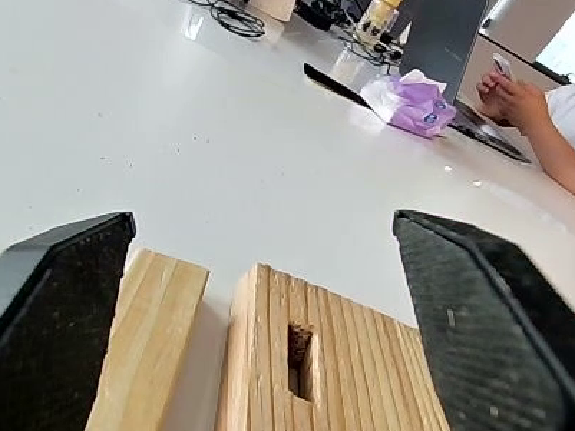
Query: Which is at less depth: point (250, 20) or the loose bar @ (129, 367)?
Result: the loose bar @ (129, 367)
